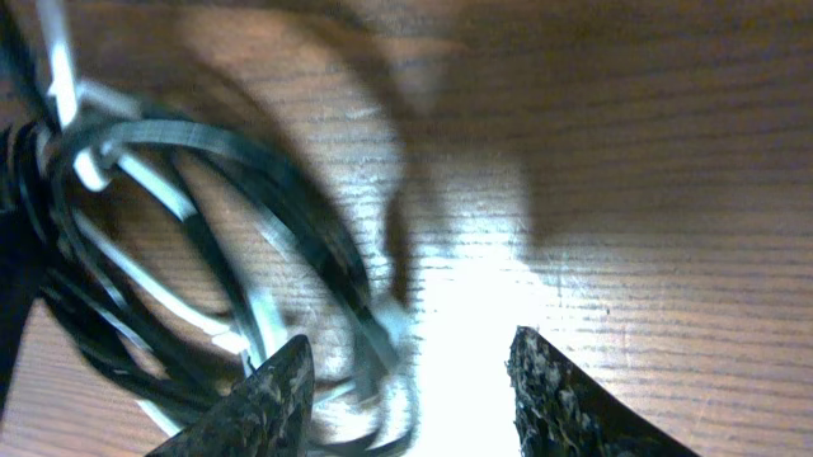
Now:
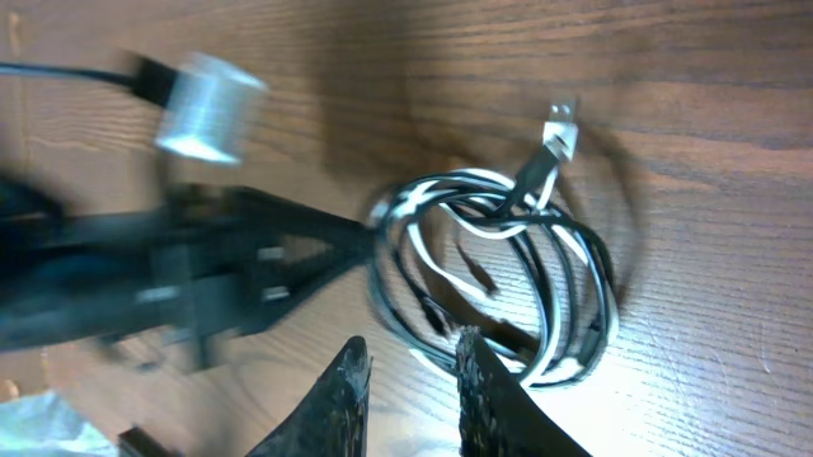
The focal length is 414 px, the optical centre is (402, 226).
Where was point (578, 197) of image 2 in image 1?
[247, 102]
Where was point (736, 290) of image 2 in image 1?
[520, 231]
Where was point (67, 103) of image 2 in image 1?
out of view
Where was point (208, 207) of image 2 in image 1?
out of view
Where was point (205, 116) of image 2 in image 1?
out of view
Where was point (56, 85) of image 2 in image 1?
out of view
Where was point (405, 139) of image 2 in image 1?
out of view
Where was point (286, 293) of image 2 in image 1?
out of view
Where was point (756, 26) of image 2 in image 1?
out of view
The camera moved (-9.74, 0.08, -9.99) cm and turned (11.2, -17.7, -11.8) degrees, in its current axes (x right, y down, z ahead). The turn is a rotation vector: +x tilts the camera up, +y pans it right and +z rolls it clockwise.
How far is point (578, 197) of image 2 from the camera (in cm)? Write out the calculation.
Match in image 1: (247, 102)
Lens distortion: small
Corrected for the turn = (247, 102) rotated by (-11.2, 17.7, 11.8) degrees = (402, 177)
Parallax in x = 402 − 578 = -176 px
Pixels from centre = 402 − 402 = 0 px
Depth = (focal length × move right − pixels from centre × move ahead) / parallax = (414 × (-9.74) − 0 × (-9.99)) / (-176) = (-4032.36 − 0) / (-176) = -4032.36 / (-176) = 22.9 cm
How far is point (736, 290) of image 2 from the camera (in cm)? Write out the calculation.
Match in image 1: (520, 231)
Lens distortion: small
Corrected for the turn = (520, 231) rotated by (-11.2, 17.7, 11.8) degrees = (669, 364)
Parallax in y = 364 − 290 = 74 px
Pixels from centre = 364 − 226 = 138 px
Depth = (focal length × move down − pixels from centre × move ahead) / parallax = (414 × 0.08 − 138 × (-9.99)) / 74 = (33.12 − (-1378.62)) / 74 = 1411.74 / 74 = 19.1 cm
